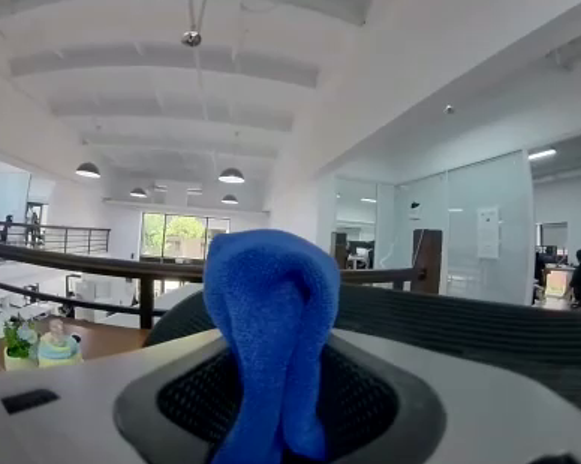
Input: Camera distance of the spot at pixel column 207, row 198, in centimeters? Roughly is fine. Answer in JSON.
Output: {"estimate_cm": 629}
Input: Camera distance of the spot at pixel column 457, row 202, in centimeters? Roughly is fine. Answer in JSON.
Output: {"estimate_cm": 295}
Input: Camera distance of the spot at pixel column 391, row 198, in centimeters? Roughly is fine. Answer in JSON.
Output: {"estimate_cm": 425}
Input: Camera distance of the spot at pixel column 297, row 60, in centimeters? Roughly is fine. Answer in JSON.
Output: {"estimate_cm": 289}
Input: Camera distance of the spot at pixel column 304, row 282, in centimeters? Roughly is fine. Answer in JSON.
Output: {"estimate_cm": 8}
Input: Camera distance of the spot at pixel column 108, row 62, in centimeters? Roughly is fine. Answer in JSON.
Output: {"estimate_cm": 238}
